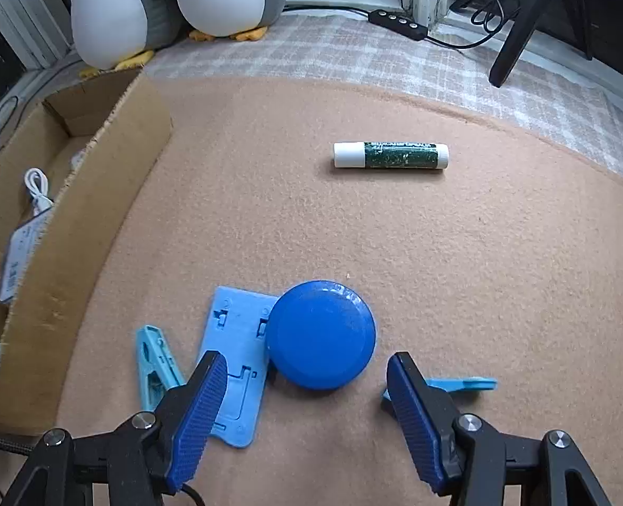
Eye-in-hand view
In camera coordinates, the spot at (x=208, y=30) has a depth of 29.3 cm.
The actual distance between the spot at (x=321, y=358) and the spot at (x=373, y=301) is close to 4.2 cm.
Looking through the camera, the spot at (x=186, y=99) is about 25.7 cm away.
